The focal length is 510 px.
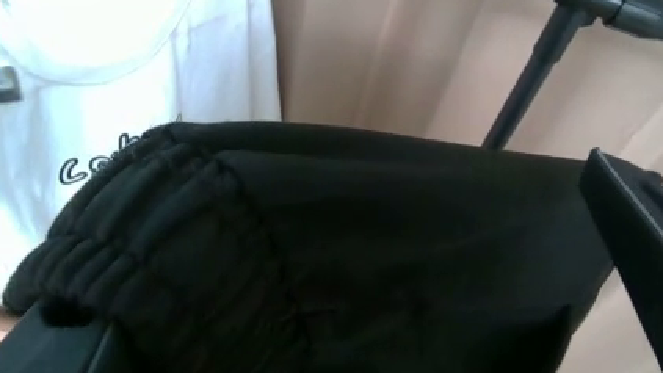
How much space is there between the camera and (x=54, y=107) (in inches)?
19.42

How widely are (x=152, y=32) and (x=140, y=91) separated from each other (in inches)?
2.71

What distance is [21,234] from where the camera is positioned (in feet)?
1.732

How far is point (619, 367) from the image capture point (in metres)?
1.018

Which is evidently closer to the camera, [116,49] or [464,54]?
[116,49]

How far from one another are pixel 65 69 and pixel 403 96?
0.426 metres

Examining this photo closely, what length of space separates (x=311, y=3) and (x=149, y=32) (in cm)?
19.6

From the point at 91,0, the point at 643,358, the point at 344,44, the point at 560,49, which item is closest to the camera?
the point at 560,49

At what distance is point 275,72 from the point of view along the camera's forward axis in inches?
26.93

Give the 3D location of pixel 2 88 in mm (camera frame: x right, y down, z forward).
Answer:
(-274, -82, 438)

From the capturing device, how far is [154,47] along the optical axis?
53.8cm

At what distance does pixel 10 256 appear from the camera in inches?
20.92

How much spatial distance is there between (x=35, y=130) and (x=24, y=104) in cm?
3.6

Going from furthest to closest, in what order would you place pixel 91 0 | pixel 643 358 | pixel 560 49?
1. pixel 643 358
2. pixel 91 0
3. pixel 560 49

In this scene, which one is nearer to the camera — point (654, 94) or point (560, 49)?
point (560, 49)

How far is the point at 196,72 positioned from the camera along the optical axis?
24.28 inches

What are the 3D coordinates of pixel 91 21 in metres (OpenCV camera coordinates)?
(-0.214, -0.149, 0.468)

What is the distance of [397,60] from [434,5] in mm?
105

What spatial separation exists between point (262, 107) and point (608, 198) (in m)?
0.626

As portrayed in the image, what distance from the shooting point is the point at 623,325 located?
0.906 metres

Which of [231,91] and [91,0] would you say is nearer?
[91,0]

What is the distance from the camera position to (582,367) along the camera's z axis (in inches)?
41.30

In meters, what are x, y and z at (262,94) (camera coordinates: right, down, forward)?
(-0.091, -0.125, 0.698)
